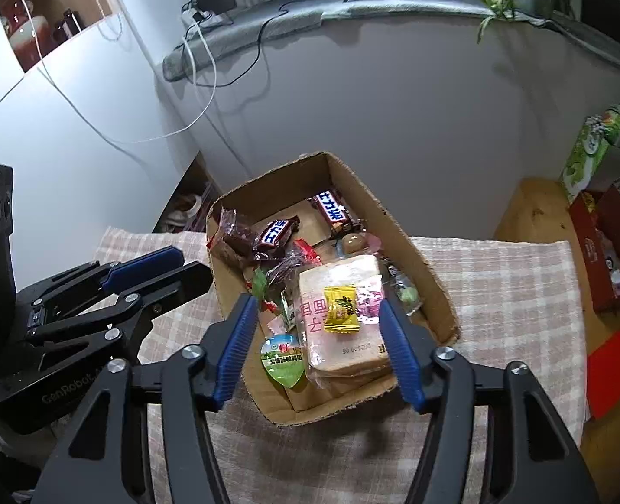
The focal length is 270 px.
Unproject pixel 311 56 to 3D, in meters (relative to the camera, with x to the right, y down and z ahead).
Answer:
(0.001, -0.401, 0.443)

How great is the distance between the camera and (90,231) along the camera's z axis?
1.400 feet

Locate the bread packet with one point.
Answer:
(334, 353)

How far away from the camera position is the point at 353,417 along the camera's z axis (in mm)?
214

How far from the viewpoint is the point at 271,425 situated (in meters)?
0.225

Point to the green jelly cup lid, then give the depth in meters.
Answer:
(283, 359), 0.230 meters

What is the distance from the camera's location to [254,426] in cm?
22.7

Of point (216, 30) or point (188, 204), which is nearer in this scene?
point (216, 30)

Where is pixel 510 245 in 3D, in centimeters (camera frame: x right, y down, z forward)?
(23.7, -0.3, 25.1)

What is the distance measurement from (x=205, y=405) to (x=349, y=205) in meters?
0.290

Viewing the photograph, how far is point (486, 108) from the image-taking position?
0.436 meters

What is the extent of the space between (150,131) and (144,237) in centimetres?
33.8

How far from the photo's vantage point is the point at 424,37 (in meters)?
0.349

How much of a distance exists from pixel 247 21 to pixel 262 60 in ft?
0.455

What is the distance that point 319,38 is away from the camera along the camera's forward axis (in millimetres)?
405

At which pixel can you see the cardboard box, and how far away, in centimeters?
(427,280), 21.0 centimeters

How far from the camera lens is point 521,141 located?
46.8cm

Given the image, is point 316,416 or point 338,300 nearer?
point 316,416

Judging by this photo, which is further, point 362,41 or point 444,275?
point 362,41

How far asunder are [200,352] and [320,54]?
1.856 feet
